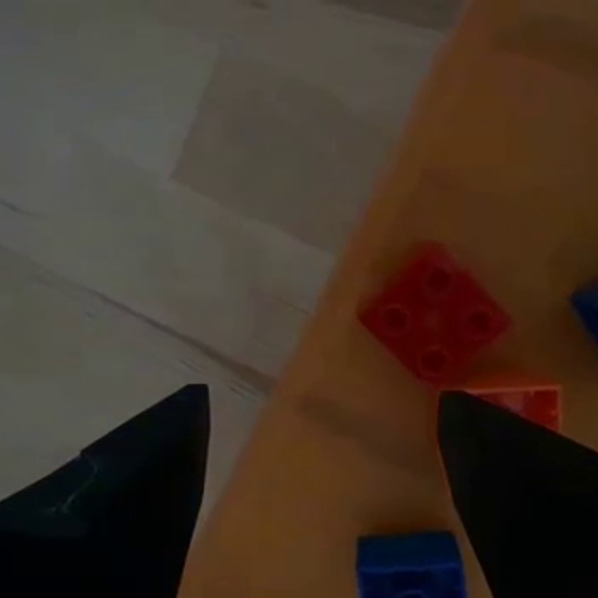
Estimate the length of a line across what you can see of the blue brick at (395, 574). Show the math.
True span ≈ 3.2 cm
Edge pixels: (357, 574), (463, 574)
Span in the image = 463 - 357 = 106 px
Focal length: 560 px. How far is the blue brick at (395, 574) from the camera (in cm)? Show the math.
Depth = focal length · true span / span in the image = 560 · 3.2 / 106 = 16.9 cm
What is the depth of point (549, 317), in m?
0.172
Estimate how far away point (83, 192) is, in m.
0.192
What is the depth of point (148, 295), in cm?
19.3
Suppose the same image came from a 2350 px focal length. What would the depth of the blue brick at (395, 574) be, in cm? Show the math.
Depth = focal length · true span / span in the image = 2350 · 3.2 / 106 = 70.9 cm
